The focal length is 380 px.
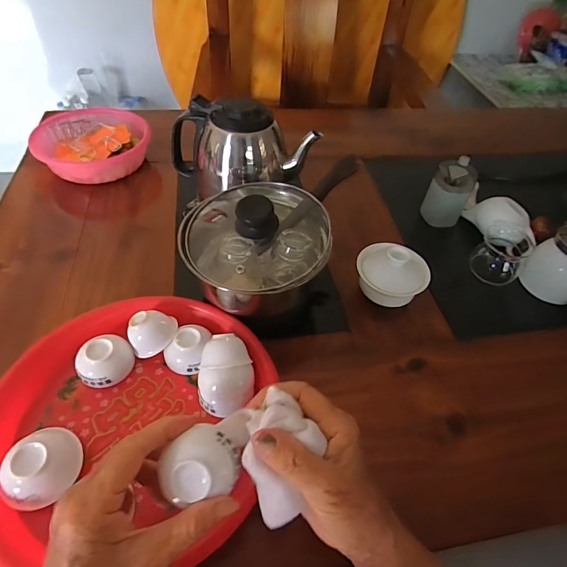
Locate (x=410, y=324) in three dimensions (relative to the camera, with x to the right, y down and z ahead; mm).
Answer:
(157, 50, 464)

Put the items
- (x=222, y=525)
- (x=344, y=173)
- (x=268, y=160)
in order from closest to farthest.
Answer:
(x=222, y=525) → (x=344, y=173) → (x=268, y=160)

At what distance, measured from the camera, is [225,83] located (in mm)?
1391

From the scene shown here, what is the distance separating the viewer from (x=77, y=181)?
58.5 centimetres

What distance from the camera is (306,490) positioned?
0.772 ft

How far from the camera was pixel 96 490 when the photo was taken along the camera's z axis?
0.212 meters

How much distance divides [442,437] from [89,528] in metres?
0.305

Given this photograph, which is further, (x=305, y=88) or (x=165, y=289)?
(x=305, y=88)

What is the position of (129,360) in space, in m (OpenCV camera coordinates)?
(-0.157, 0.078, 0.391)

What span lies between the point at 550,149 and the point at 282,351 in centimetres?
69.2

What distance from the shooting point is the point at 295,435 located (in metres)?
0.244

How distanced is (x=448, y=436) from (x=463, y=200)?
0.342 metres

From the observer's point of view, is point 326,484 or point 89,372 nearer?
point 326,484

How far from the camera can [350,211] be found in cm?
61.0

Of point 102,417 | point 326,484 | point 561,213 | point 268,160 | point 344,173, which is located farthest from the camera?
point 561,213

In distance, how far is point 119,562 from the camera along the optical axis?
20.8 cm

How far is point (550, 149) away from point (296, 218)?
0.617 metres

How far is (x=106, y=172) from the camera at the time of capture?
58.6cm

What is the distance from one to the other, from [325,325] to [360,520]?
1.383 feet

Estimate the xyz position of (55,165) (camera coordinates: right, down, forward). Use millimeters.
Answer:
(-344, -178, 585)

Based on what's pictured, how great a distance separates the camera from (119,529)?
0.700 feet

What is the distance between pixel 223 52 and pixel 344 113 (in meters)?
0.464
